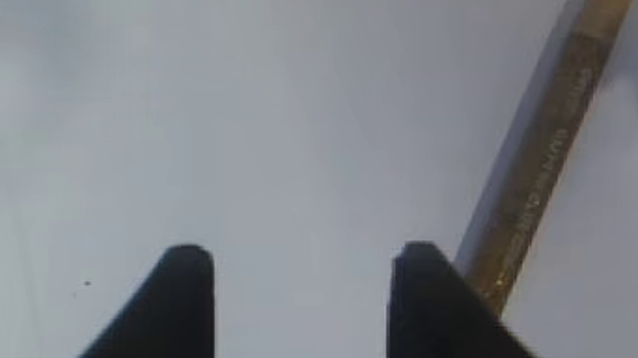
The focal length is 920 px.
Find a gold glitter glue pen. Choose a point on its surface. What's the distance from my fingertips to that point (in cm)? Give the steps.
Where the fingertips would meet: at (302, 307), depth ≈ 12.0 cm
Gold glitter glue pen: at (532, 176), depth ≈ 28.6 cm
Forward = object depth - fingertip depth = 28.6 - 12.0 = 16.6 cm
Right of the fingertips ≈ 7.5 cm
Down from the fingertips ≈ 0.2 cm
Total distance = √(forward² + right² + down²) = √(16.6² + 7.5² + 0.2²) = 18.2 cm
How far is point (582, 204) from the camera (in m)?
0.300
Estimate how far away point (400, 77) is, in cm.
28.8
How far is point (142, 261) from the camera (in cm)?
27.7
